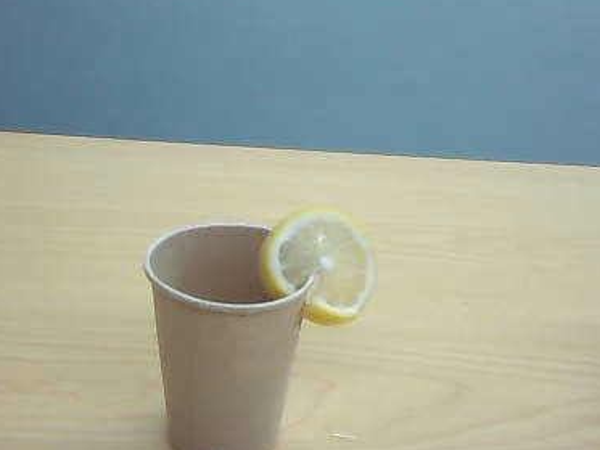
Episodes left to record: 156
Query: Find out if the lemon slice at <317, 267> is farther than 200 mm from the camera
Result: Yep
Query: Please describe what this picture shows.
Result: The picture shows a plain cup standing on a light wooden surface, with a slice of lemon fixed on its rim.
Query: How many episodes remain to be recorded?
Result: There are 156 episodes left to record.
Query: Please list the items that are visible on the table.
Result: A cup and a lemon slice
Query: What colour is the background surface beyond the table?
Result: Greyish blue
